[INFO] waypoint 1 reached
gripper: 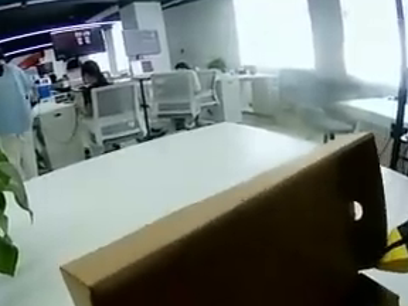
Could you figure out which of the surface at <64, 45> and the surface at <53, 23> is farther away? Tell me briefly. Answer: The more distant is the surface at <53, 23>.
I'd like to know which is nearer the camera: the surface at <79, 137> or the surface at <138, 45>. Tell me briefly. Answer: It looks like the surface at <79, 137> is nearer.
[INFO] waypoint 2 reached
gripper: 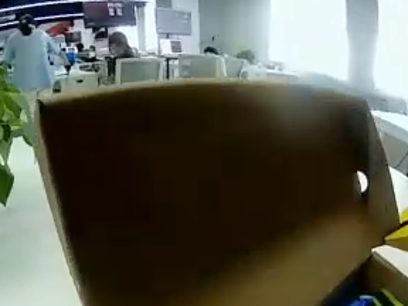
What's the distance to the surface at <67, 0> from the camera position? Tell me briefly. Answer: Depth: 5.35 meters.
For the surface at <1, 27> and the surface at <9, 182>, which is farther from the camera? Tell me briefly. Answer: The surface at <1, 27> sits farther back.
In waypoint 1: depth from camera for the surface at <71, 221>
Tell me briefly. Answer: About 0.59 meters.
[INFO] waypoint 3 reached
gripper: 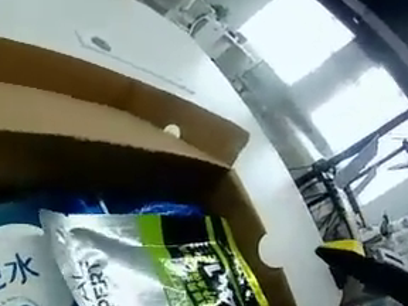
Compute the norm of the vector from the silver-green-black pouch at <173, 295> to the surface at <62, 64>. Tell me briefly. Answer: Roughly 0.23 meters in a straight line.
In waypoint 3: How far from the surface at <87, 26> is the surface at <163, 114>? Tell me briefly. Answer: 0.31 meters or so.
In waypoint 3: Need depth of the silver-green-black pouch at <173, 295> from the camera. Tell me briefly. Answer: Depth: 0.14 meters.
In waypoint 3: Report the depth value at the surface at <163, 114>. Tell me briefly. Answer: The depth is 0.31 meters.
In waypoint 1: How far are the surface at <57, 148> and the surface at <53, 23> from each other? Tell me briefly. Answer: Estimated: 4.18 meters.
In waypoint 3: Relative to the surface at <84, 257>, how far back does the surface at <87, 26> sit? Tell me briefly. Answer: by 0.36 meters
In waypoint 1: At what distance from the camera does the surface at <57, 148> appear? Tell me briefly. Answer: The surface at <57, 148> sits about 2.79 meters away.
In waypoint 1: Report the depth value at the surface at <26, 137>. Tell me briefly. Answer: Its depth is about 2.36 meters.
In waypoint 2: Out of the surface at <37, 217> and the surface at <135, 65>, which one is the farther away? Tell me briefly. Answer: Looks like the surface at <135, 65>.
